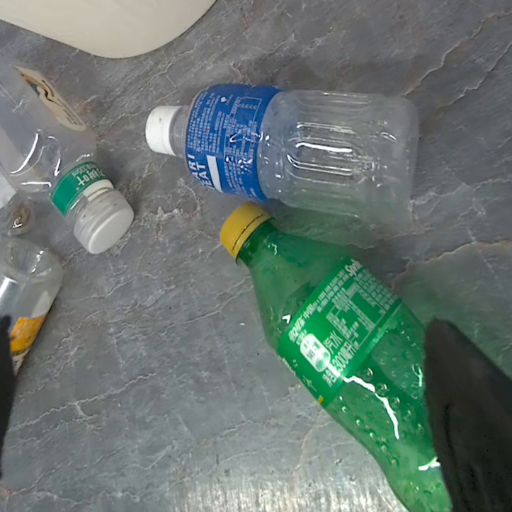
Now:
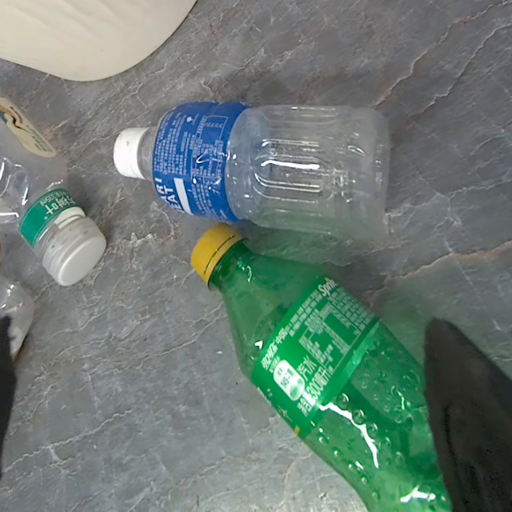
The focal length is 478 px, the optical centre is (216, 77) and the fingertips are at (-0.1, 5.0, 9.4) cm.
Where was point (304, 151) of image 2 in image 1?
[337, 135]
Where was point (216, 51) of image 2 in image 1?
[246, 34]
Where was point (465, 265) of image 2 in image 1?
[487, 254]
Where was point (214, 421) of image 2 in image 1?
[235, 387]
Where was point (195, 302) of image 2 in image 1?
[220, 275]
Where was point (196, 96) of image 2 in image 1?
[225, 78]
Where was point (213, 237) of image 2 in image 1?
[242, 215]
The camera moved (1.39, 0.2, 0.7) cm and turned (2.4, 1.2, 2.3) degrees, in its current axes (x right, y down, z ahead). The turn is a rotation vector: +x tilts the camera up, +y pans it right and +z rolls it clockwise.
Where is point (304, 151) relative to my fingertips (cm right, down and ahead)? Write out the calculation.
Match in image 1: (337, 135)
Lens distortion: small
Without the rotation = (337, 135) rotated by (-2.4, -1.2, -2.3) degrees = (330, 150)
Disparity in x = 330 - 304 = 26 px
Pixels from centre = 330 - 216 = 114 px
Depth = (focal length · move right - pixels from centre · move ahead) / disparity = (478 · 1.39 - 114 · 0.7) / 26 = (664.42 - 79.8) / 26 = 584.62 / 26 = 22.5 cm
Right of the camera ≈ 4.1 cm
Down from the camera ≈ 3.3 cm
From the fingertips = (right, down, depth) - fingertips = (4.1, 3.3, 22.5) - (-0.1, 5.0, 9.4) = (4.2, -1.7, 13.1) cm
Would the fingertips close on that exact spot? no
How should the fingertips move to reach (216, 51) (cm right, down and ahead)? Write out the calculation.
Match in image 1: (246, 34)
Lens distortion: small
Without the rotation = (246, 34) rotated by (-2.4, -1.2, -2.3) degrees = (235, 53)
Disparity in x = 235 - 216 = 19 px
Pixels from centre = 235 - 216 = 19 px
Depth = (focal length · move right - pixels from centre · move ahead) / disparity = (478 · 1.39 - 19 · 0.7) / 19 = (664.42 - 13.3) / 19 = 651.12 / 19 = 34.3 cm
Right of the camera ≈ 0.0 cm
Down from the camera ≈ -1.7 cm
From the fingertips = (right, down, depth) - fingertips = (0.0, -1.7, 34.3) - (-0.1, 5.0, 9.4) = (0.1, -6.7, 24.9) cm
Would the fingertips close on that exact spot? no
